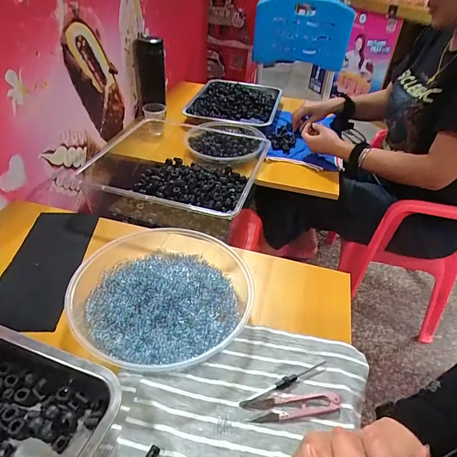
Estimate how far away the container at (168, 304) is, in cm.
47.0
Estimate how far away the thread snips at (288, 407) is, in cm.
37.4
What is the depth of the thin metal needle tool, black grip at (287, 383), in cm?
39.4
